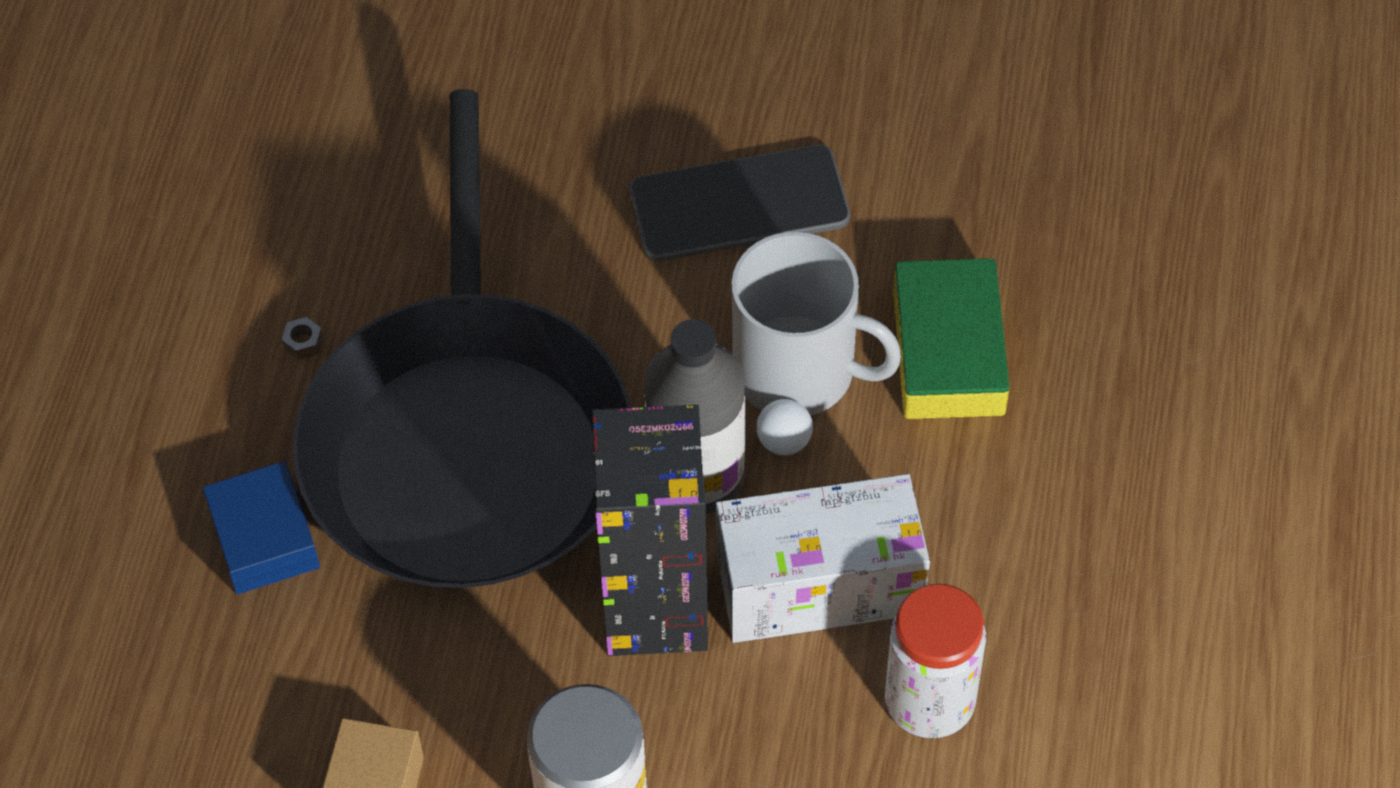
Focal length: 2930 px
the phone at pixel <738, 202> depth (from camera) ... 2.2 m
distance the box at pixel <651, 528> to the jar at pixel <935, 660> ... 0.2 m
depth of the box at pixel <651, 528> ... 1.9 m
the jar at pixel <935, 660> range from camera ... 1.9 m
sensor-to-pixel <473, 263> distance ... 2.1 m
